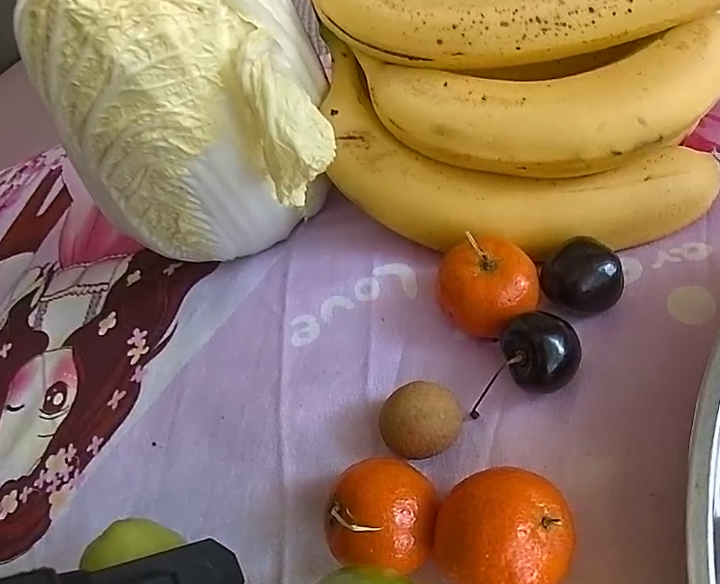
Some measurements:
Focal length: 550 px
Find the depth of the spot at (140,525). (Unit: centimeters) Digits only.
13
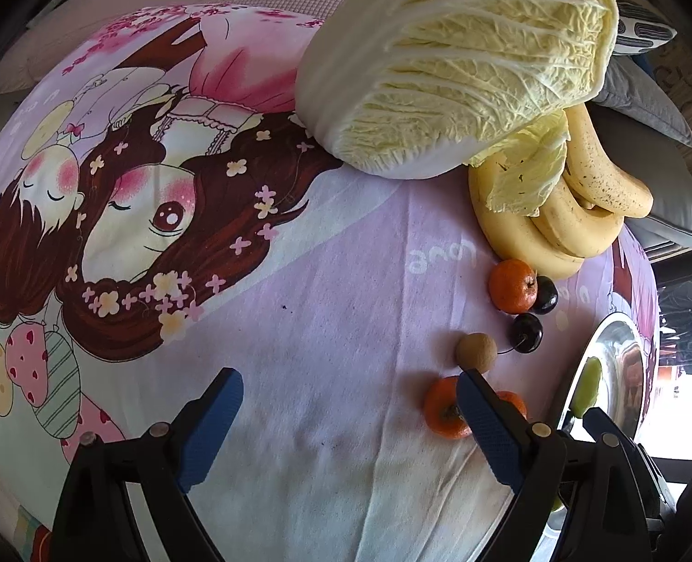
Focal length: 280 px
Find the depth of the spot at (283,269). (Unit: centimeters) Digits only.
16
